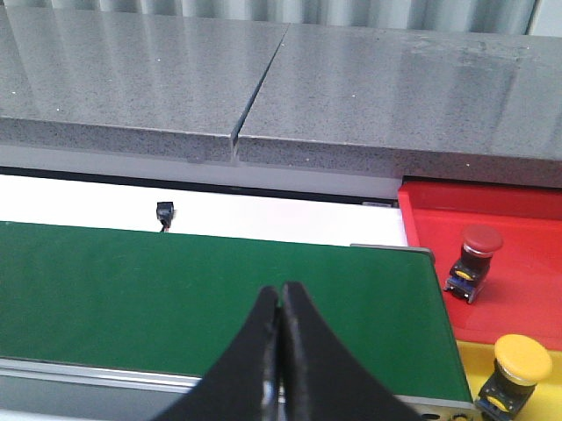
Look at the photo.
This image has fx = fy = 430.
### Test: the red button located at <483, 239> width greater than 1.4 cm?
yes

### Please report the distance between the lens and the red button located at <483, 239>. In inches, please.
The range from the camera to the red button located at <483, 239> is 16.4 in.

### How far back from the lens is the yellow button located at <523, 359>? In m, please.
The camera sees the yellow button located at <523, 359> at a depth of 0.307 m.

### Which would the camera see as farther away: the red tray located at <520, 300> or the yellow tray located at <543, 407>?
Comparing how far the red tray located at <520, 300> and the yellow tray located at <543, 407> are from the camera, the farther is the red tray.

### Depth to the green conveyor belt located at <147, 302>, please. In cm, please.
The green conveyor belt located at <147, 302> lies at roughly 35.2 cm from the camera.

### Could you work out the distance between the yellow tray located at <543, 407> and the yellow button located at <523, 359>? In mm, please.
The actual distance between the yellow tray located at <543, 407> and the yellow button located at <523, 359> is close to 91 mm.

